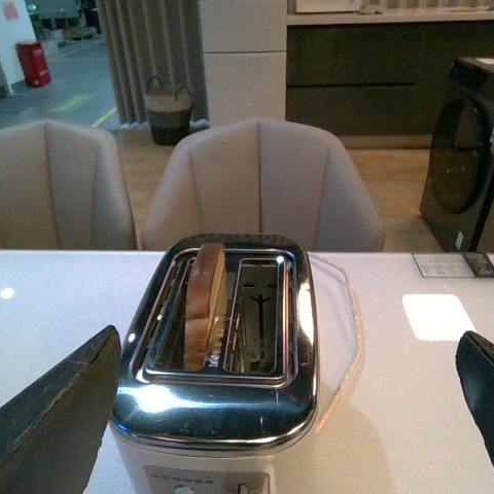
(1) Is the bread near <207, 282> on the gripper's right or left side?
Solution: Left for the bread near <207, 282>.
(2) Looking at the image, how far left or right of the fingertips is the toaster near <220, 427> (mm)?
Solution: Around 30 millimetres to the left.
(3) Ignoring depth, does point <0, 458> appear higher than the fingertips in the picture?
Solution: No.
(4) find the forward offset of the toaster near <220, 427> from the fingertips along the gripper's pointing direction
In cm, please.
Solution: About 9.5 centimetres.
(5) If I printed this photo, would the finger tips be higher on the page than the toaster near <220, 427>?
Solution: Yes.
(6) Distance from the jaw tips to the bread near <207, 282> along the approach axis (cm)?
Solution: 19.7 centimetres from the fingertips.
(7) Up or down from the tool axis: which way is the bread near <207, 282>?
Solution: Shift down.
